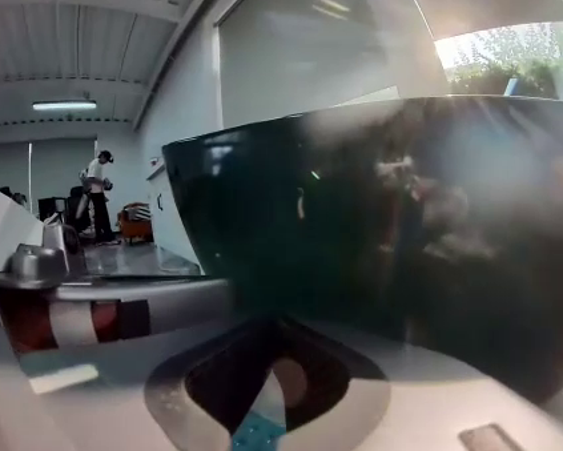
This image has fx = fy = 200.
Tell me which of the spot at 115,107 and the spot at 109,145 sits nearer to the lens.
the spot at 115,107
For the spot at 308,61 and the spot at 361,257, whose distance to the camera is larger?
the spot at 308,61
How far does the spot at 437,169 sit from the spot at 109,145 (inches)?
approximately 227.5 inches
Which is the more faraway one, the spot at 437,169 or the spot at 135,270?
the spot at 135,270
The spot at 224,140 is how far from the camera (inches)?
approximately 11.3 inches
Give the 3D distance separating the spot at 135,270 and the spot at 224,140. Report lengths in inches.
approximately 65.6 inches
